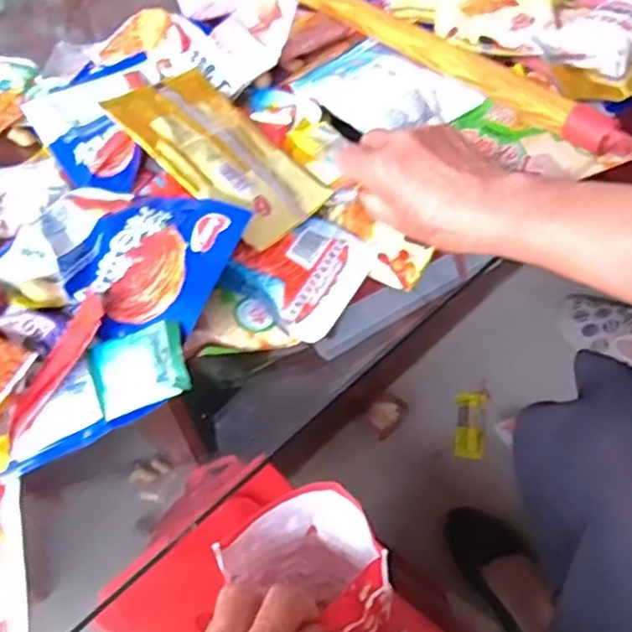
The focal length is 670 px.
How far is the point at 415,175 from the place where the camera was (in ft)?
1.408

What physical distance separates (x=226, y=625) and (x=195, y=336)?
0.178 meters

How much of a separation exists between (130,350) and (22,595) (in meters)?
0.149

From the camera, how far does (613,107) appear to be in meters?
0.560

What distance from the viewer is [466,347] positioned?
38.40 inches

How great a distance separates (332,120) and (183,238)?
0.657 ft

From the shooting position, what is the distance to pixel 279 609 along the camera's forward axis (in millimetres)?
344

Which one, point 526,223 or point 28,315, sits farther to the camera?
point 28,315

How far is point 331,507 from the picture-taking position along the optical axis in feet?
1.447

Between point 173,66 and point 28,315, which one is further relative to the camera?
point 173,66

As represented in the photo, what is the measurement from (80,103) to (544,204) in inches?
15.02

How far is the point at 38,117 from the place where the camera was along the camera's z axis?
548 mm

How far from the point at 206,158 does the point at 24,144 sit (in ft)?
0.754

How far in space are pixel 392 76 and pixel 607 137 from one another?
17.9cm

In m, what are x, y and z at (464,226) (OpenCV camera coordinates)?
(0.091, -0.055, 0.410)

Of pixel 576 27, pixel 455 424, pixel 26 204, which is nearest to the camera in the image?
pixel 26 204

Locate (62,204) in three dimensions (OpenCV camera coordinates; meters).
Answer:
(-0.178, -0.078, 0.469)

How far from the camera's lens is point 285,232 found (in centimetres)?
48.3

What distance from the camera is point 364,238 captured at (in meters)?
0.502

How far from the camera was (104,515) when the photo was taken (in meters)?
0.863

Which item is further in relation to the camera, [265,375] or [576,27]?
[265,375]

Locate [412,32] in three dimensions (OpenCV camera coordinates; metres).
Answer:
(0.081, -0.237, 0.557)

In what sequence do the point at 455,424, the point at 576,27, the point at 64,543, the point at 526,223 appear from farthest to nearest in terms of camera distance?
the point at 455,424 > the point at 64,543 > the point at 576,27 > the point at 526,223
